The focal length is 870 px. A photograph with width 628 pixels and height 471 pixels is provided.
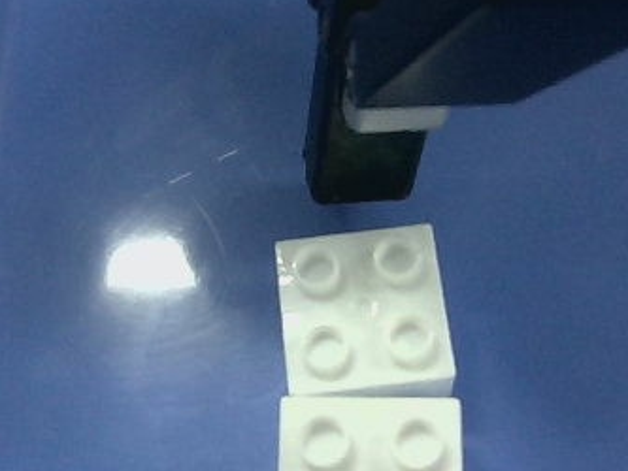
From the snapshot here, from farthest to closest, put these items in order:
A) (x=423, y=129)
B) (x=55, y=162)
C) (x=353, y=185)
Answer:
(x=55, y=162) → (x=353, y=185) → (x=423, y=129)

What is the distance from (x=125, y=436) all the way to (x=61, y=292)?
0.037 meters

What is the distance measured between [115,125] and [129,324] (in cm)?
5.1

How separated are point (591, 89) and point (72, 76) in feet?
0.411

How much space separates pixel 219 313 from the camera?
19.0 centimetres

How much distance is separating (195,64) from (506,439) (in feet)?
0.376

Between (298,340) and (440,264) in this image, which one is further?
(440,264)

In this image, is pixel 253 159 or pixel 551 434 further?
pixel 253 159

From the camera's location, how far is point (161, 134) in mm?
209

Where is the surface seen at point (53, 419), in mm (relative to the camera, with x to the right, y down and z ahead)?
(-55, 39, 185)

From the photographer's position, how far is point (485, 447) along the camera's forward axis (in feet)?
0.573

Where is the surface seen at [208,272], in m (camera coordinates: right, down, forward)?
(-0.024, 0.008, 0.194)

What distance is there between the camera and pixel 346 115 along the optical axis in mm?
158

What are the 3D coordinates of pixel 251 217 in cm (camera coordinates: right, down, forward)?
(-1.4, -0.4, 19.8)

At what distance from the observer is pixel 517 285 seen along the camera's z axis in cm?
18.7

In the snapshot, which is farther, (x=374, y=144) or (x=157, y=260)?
(x=157, y=260)

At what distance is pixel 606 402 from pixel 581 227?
3.9cm

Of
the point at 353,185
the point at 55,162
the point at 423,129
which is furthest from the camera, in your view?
the point at 55,162

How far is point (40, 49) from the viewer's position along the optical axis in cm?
22.1

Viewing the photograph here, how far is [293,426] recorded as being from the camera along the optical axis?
15.4 cm

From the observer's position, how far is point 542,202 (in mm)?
194

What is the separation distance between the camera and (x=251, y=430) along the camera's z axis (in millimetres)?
180

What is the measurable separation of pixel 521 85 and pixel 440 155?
86mm
